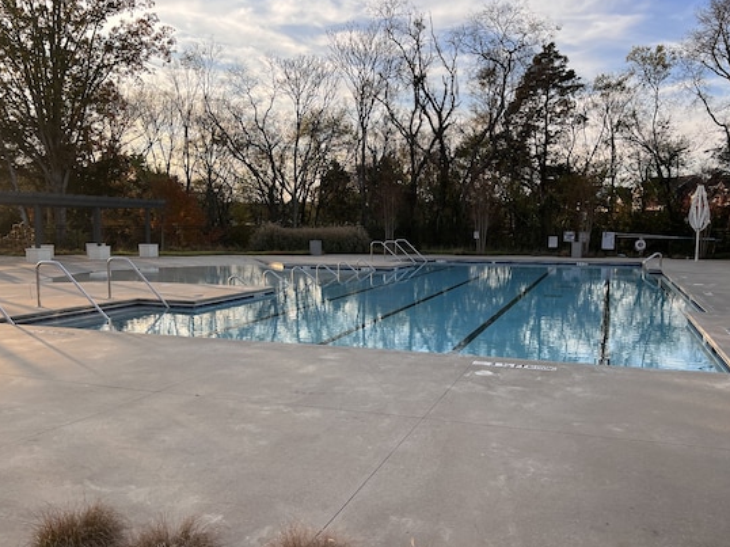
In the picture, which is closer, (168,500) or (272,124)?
(168,500)

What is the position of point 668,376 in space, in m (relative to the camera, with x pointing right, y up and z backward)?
(2.28, -0.77, -4.20)

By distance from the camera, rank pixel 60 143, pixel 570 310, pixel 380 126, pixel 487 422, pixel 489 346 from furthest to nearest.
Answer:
1. pixel 380 126
2. pixel 60 143
3. pixel 570 310
4. pixel 489 346
5. pixel 487 422

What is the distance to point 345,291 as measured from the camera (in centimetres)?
1144

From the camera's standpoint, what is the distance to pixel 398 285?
12.6m

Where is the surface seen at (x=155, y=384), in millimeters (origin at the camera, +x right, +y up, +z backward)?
(-1478, -789, -4108)

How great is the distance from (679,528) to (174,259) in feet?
61.0

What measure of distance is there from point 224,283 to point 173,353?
7437mm

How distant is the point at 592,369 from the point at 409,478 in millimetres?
2483

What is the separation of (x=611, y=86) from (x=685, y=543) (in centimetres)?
2544

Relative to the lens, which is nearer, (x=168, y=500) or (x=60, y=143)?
(x=168, y=500)

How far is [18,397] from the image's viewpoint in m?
3.84

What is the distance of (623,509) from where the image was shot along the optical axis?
220 centimetres

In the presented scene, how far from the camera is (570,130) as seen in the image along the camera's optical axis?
24945 millimetres

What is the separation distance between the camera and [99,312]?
7.77 meters

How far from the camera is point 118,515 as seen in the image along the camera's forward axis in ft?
7.05

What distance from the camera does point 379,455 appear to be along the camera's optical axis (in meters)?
2.78

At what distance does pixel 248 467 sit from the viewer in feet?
8.71

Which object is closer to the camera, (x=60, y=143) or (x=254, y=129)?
(x=60, y=143)

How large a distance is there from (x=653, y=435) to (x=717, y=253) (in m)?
22.3

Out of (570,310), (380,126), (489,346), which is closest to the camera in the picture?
(489,346)

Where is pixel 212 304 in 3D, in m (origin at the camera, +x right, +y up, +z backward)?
(-2.36, -0.49, -9.01)

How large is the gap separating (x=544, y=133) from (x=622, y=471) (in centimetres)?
2446
